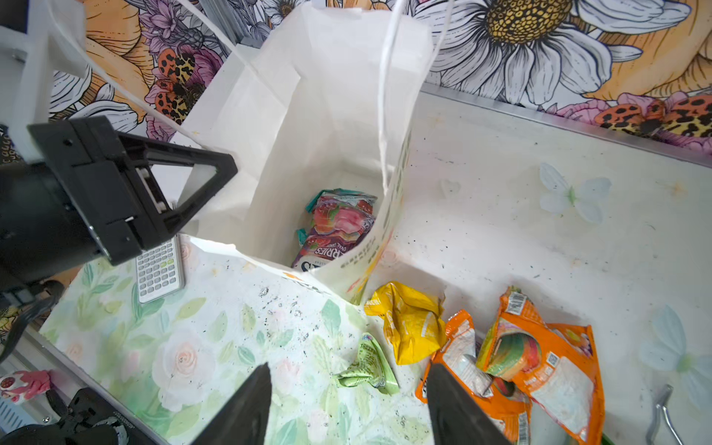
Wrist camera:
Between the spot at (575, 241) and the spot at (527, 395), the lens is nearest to the spot at (527, 395).
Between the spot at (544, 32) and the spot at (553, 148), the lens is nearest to the spot at (544, 32).
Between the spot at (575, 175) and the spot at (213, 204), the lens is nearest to the spot at (213, 204).
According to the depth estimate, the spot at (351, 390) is 36.4 centimetres from the camera.
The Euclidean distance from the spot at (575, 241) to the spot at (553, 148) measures 15.7 centimetres.
